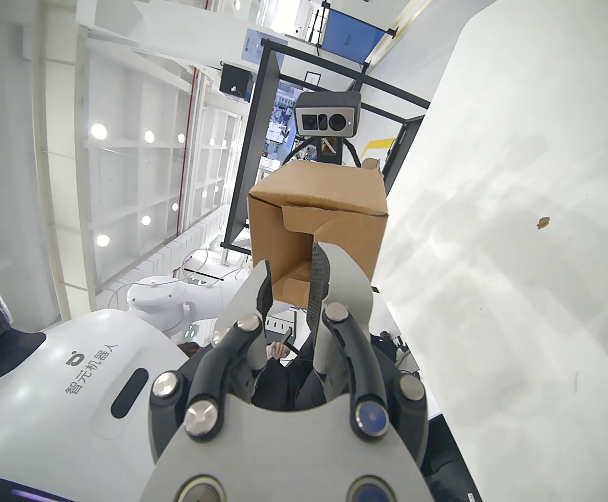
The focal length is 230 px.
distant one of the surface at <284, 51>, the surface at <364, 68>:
surface at <364, 68>
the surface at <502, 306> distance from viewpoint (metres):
0.25
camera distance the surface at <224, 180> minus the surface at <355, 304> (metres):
5.67
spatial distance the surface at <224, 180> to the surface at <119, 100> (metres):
2.65
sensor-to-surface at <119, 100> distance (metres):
3.34
